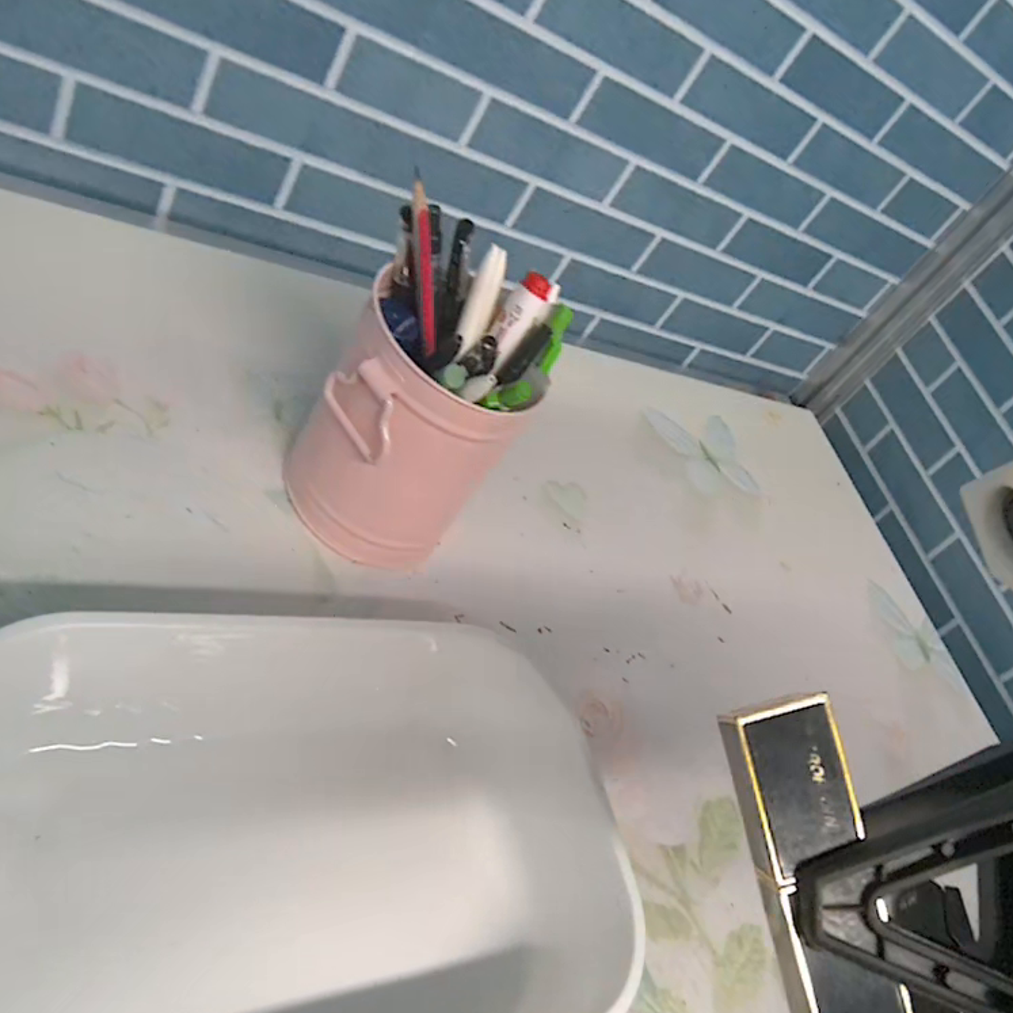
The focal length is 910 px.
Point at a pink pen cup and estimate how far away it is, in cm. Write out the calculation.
Position in the image: (389, 459)
Endpoints: (324, 381), (473, 493)
Size in pixels = sqrt((473 - 324)^2 + (493 - 381)^2) = 186 px
Real size: about 8.5 cm
Depth = focal length * real size / size in pixels = 910 * 8.5 / 186 = 41.6 cm
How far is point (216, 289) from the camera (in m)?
0.515
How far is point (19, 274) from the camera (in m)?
0.444
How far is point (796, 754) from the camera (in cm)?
20.9
